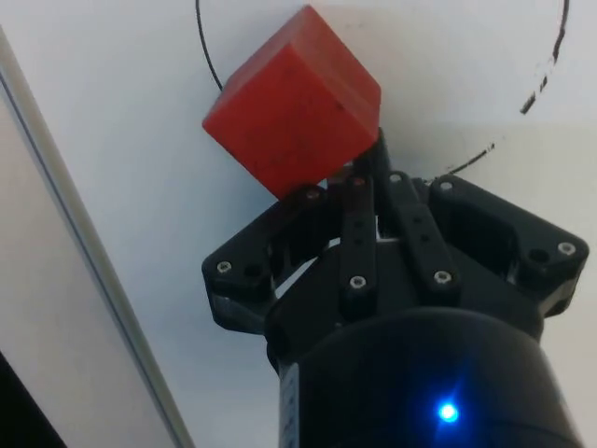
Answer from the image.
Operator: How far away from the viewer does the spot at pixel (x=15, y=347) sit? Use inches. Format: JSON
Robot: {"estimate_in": 16.5}
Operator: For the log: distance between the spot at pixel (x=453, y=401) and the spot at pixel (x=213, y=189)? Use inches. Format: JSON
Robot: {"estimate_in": 8.4}
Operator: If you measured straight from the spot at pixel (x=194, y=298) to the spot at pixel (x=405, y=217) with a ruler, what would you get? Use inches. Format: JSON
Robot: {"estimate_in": 8.4}
